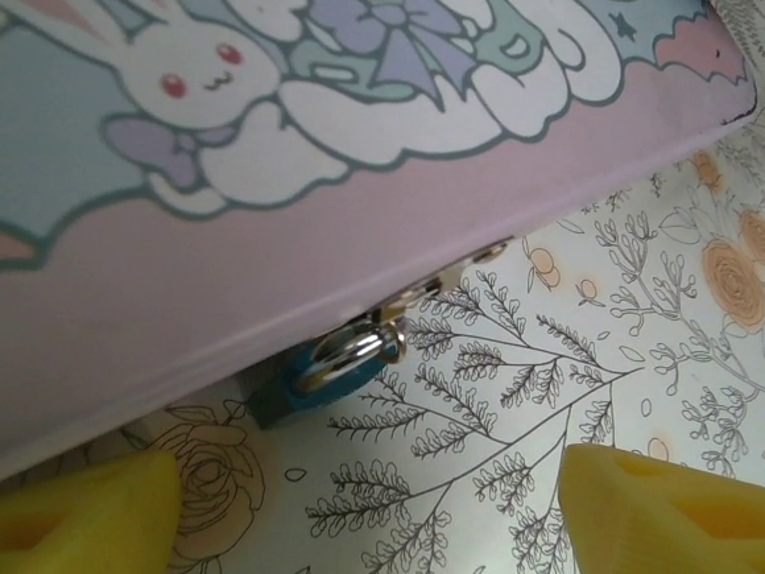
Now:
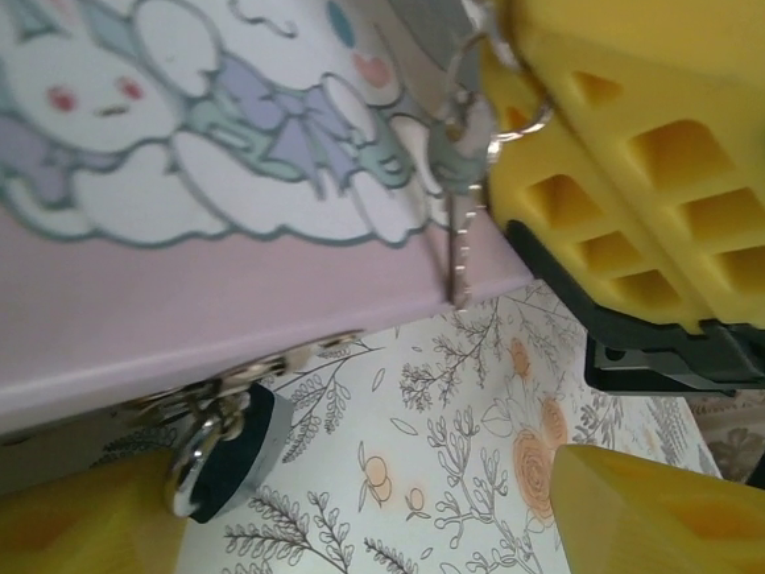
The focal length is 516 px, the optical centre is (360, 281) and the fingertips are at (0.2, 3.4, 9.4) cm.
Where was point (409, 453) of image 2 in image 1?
[576, 248]
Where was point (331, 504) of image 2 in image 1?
[500, 283]
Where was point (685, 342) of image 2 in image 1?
out of view
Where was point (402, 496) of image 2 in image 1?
[573, 285]
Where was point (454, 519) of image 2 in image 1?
[632, 311]
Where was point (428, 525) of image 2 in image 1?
[603, 313]
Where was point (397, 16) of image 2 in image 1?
out of view
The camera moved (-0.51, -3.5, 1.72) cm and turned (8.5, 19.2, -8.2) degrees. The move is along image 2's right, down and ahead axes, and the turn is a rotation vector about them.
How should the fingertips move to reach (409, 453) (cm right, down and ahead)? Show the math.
In image 1: (576, 248)
Lens distortion: small
Without the rotation = (576, 248) rotated by (-8.5, -19.2, 8.2) degrees = (389, 342)
Disparity in y = 342 − 453 = -111 px
Pixels from centre = 342 − 281 = 61 px
Depth = (focal length × move down − pixels from centre × move ahead) ÷ disparity = (516 × (-3.5) − 61 × 1.72) ÷ (-111) = (-1806 − 104.92) ÷ (-111) = -1910.92 ÷ (-111) = 17.2 cm
Right of the camera = (x − centre x) × depth ÷ focal length = (409 − 360) × 17.2 ÷ 516 = 1.6 cm
Down from the camera = (y − centre y) × depth ÷ focal length = (453 − 281) × 17.2 ÷ 516 = 5.7 cm
From the fingertips = (right, down, depth) − fingertips = (1.6, 5.7, 17.2) − (0.2, 3.4, 9.4) = (1.4, 2.3, 7.8) cm
Is that point where the fingertips would close? no
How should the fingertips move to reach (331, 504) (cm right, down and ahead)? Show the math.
In image 1: (500, 283)
Lens distortion: small
Without the rotation = (500, 283) rotated by (-8.5, -19.2, 8.2) degrees = (317, 367)
Disparity in y = 367 − 504 = -137 px
Pixels from centre = 367 − 281 = 86 px
Depth = (focal length × move down − pixels from centre × move ahead) ÷ disparity = (516 × (-3.5) − 86 × 1.72) ÷ (-137) = (-1806 − 147.92) ÷ (-137) = -1953.92 ÷ (-137) = 14.3 cm
Right of the camera = (x − centre x) × depth ÷ focal length = (331 − 360) × 14.3 ÷ 516 = -0.8 cm
Down from the camera = (y − centre y) × depth ÷ focal length = (504 − 281) × 14.3 ÷ 516 = 6.2 cm
From the fingertips = (right, down, depth) − fingertips = (-0.8, 6.2, 14.3) − (0.2, 3.4, 9.4) = (-1.0, 2.8, 4.9) cm
Is that point where the fingertips would close? no
